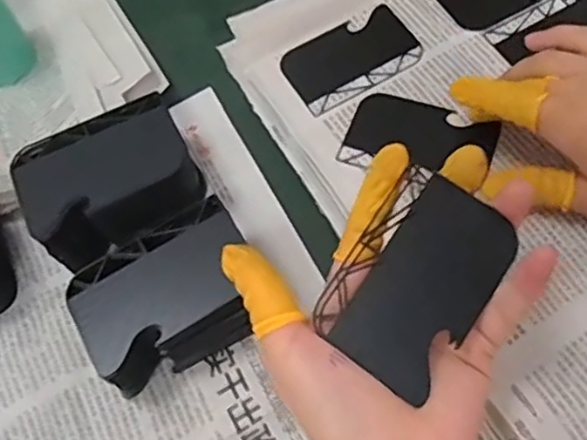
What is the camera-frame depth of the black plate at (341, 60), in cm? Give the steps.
Opposite edges: (292, 88), (407, 27)
Actual span parallel to the image plane ≈ 8.3 cm
Span in pixels = sqrt((407 - 292)^2 + (88 - 27)^2) = 130 px
Focal length ≈ 660 px
Distance from the camera = focal length * actual span / span in pixels = 660 * 8.3 / 130 = 42.1 cm
